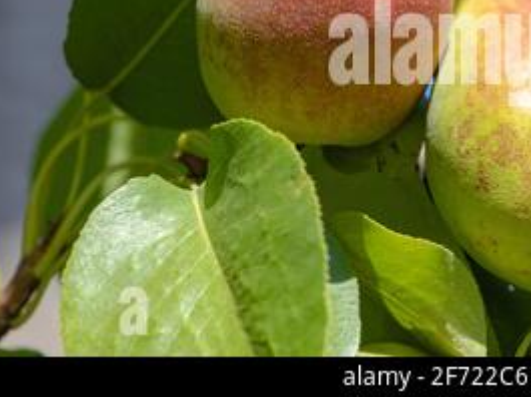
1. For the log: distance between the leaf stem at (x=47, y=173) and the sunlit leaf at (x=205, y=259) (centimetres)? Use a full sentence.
The leaf stem at (x=47, y=173) and the sunlit leaf at (x=205, y=259) are 13.3 cm apart.
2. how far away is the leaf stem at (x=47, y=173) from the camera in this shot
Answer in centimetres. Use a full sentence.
Along the camera's viewing axis, the leaf stem at (x=47, y=173) is 59.4 cm out.
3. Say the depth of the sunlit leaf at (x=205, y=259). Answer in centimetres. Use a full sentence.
In this image, the depth of the sunlit leaf at (x=205, y=259) is roughly 47.4 cm.
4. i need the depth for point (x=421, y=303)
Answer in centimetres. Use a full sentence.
The depth at point (x=421, y=303) is 49.5 cm.
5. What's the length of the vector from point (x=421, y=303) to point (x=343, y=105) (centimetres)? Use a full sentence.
A string stretched from point (x=421, y=303) to point (x=343, y=105) would measure 5.1 cm.
